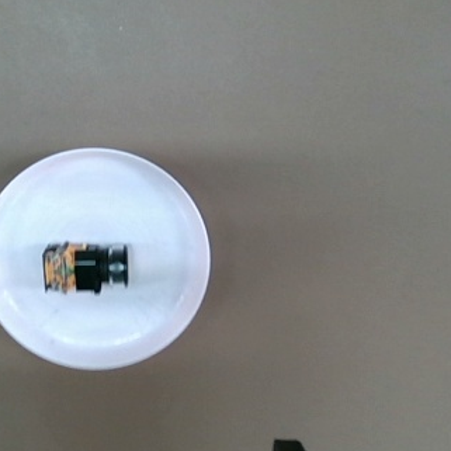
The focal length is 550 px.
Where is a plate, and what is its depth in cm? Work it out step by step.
Pixel: (92, 195)
Edges: (94, 149), (94, 368)
Apparent span = 368 - 149 = 219 px
Physical span ≈ 18.6 cm
Distance from the camera = focal length · physical span / apparent span = 550 · 18.6 / 219 = 46.7 cm
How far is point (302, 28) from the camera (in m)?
0.419
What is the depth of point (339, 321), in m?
0.487
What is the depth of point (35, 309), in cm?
46.1
